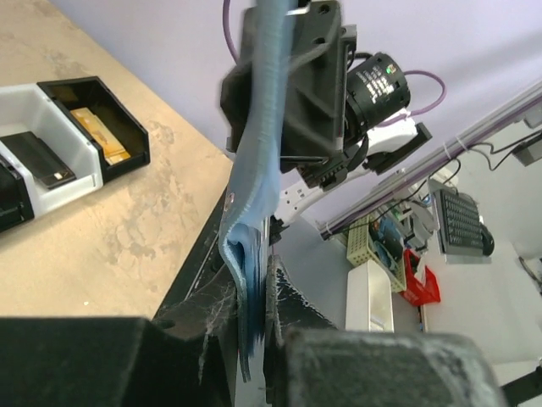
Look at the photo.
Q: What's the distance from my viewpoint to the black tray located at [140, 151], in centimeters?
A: Around 64.7 cm
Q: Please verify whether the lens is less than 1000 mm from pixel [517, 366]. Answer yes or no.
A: No
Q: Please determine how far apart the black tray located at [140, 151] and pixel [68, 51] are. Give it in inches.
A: Around 11.6 in
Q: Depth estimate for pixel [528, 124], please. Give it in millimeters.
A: Around 706 mm
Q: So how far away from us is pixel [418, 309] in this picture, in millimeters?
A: Around 3179 mm
